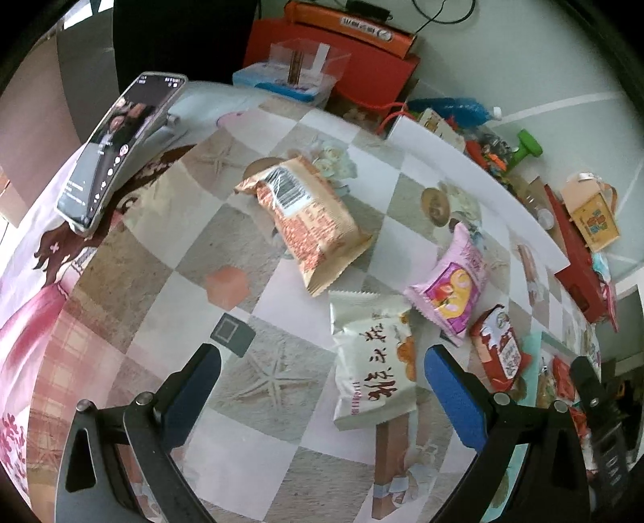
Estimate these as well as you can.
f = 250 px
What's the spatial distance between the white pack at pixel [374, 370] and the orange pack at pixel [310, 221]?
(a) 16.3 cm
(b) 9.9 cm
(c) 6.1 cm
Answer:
(b) 9.9 cm
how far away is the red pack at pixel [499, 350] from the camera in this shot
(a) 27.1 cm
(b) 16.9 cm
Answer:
(b) 16.9 cm
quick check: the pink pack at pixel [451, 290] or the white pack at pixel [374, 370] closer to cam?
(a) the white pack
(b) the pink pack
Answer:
(a) the white pack
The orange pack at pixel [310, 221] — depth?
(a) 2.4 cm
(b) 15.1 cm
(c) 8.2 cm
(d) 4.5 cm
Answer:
(b) 15.1 cm
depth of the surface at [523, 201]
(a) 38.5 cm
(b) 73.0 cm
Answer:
(a) 38.5 cm
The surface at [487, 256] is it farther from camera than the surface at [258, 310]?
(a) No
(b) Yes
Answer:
(b) Yes
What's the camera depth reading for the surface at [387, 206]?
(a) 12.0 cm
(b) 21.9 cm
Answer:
(b) 21.9 cm
